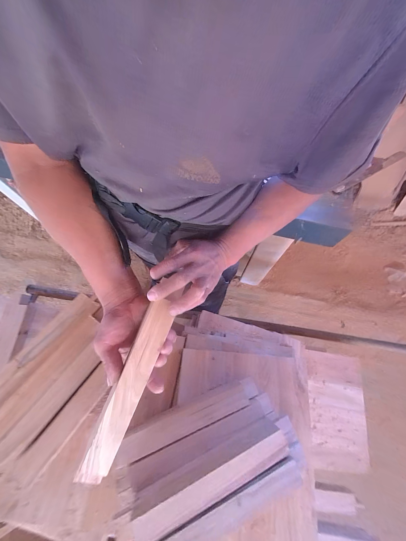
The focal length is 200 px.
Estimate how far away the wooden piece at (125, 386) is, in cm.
28.3
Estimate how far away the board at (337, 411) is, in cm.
62.6
